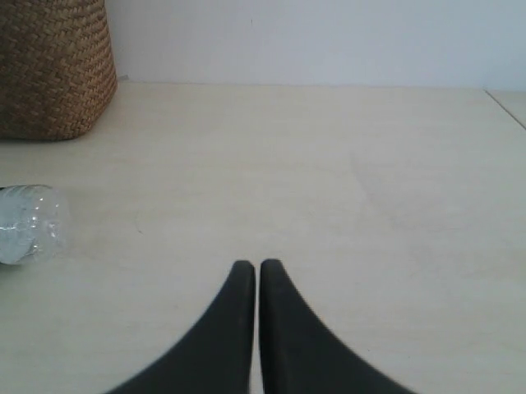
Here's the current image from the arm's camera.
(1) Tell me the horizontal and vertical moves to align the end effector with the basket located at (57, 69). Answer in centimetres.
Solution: The move is 22.2 centimetres left and 2.9 centimetres up.
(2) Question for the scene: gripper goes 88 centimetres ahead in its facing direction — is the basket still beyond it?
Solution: no
